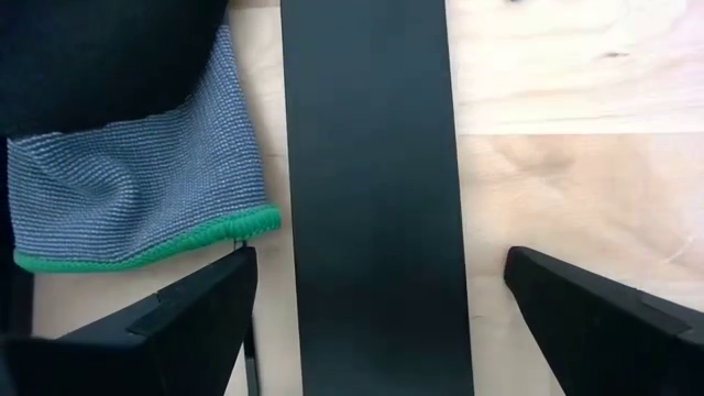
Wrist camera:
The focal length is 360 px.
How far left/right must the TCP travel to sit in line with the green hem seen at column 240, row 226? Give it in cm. 4.3 cm to the left
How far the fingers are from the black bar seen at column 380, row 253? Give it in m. roughly 0.004 m
